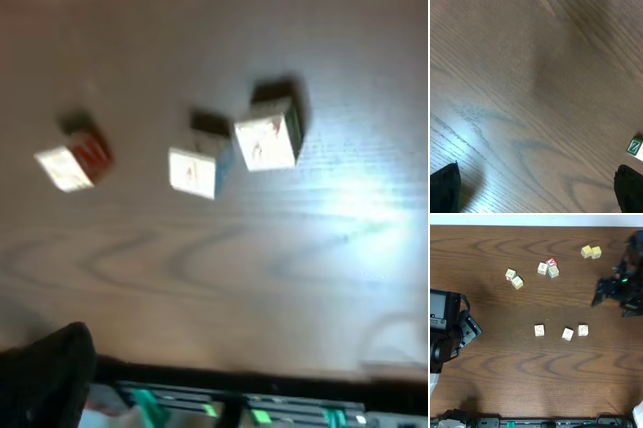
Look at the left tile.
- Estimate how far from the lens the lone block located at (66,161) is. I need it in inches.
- The distance from the camera to the lone block located at (66,161) is 11.1 inches.
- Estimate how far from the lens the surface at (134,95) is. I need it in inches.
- The distance from the camera to the surface at (134,95) is 10.5 inches.
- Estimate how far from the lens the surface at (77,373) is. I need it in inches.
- The distance from the camera to the surface at (77,373) is 3.8 inches.
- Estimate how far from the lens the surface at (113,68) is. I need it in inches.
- The distance from the camera to the surface at (113,68) is 10.3 inches.
